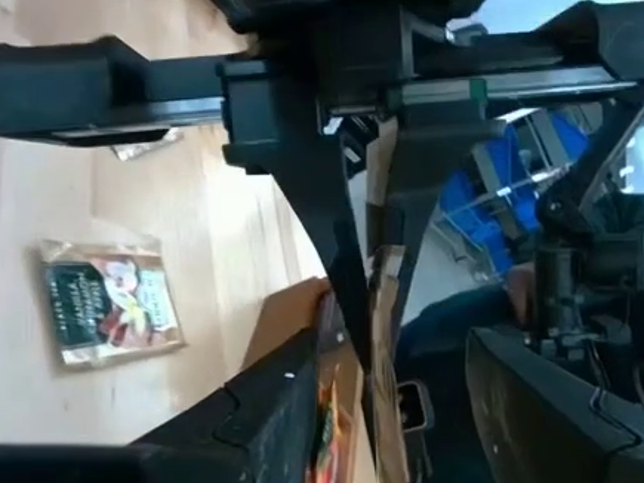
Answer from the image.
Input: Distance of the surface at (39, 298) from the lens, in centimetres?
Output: 22.8
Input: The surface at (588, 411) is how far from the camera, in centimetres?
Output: 6.2
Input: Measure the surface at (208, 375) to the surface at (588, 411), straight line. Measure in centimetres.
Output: 26.9
